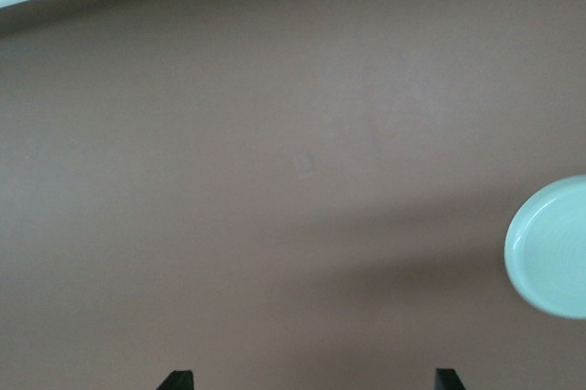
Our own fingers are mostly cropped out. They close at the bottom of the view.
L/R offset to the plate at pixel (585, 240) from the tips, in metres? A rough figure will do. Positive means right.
+0.30
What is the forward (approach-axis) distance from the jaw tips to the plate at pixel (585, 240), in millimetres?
322
